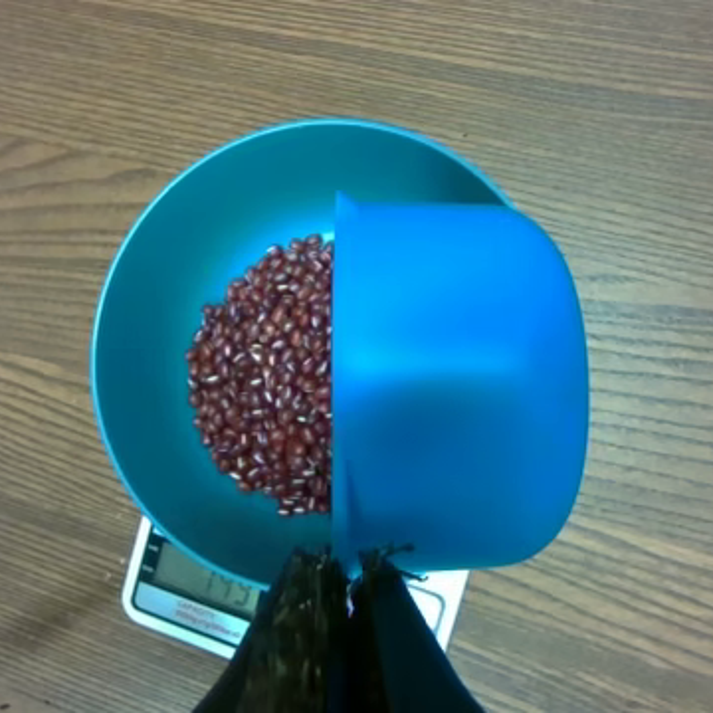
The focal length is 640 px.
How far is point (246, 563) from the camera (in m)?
0.227
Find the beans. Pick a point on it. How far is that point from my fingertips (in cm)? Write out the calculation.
Where the fingertips would meet: pixel (355, 588), depth ≈ 9.5 cm
Beans: pixel (258, 387), depth ≈ 26.7 cm
Ahead = object depth − fingertip depth = 26.7 − 9.5 = 17.2 cm
Right of the fingertips ≈ -4.1 cm
Down from the fingertips ≈ -2.1 cm
Total distance = √(ahead² + right² + down²) = √(17.2² + (-4.1)² + (-2.1)²) = 17.8 cm
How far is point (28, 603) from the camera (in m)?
0.329
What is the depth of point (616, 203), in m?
0.319
